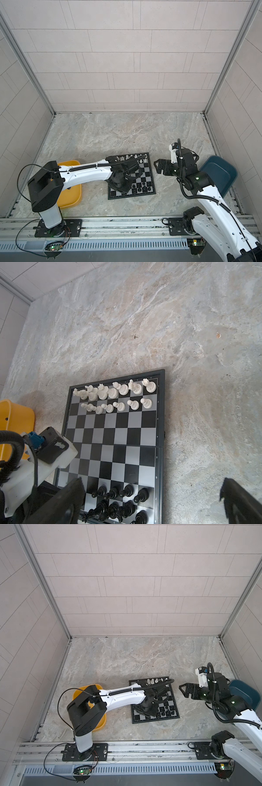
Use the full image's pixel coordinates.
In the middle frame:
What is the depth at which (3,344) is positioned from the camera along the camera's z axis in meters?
0.73

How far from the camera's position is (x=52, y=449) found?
19.6cm

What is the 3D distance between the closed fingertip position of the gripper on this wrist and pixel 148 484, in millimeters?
149

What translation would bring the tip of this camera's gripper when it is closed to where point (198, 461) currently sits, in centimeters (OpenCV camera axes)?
(9.0, 4.1, 11.5)

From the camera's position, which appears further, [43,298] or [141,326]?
[43,298]

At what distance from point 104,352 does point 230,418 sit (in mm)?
315

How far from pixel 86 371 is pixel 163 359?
21.4 cm

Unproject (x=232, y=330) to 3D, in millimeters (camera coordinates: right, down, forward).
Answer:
(171, -97, 231)

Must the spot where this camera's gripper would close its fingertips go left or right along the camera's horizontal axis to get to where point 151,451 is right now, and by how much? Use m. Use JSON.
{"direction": "right", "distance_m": 0.021}

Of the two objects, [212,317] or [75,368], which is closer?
[212,317]

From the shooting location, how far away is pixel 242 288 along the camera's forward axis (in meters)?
0.24

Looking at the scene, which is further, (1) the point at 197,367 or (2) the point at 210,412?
(1) the point at 197,367

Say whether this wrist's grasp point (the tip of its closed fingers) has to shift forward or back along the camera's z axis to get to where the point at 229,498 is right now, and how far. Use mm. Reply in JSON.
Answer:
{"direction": "back", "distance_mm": 18}

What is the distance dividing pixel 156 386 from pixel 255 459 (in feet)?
0.57

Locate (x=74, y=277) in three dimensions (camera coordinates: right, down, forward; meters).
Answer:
(-0.208, -0.412, 0.629)

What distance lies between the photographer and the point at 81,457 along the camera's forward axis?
0.31m

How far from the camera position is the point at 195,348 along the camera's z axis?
259 millimetres

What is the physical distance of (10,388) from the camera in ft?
2.07

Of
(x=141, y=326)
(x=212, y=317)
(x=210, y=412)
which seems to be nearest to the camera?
(x=210, y=412)

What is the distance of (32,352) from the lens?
0.61m

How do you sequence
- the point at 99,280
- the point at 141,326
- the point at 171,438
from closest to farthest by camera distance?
the point at 171,438 < the point at 141,326 < the point at 99,280

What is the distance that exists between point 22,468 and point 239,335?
0.35 m

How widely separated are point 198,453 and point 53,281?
0.79 meters

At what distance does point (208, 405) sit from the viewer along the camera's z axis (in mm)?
220

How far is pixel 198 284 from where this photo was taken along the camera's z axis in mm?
294

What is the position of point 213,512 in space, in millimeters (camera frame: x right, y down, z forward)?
(113, 153, 177)

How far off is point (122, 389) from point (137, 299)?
0.23m
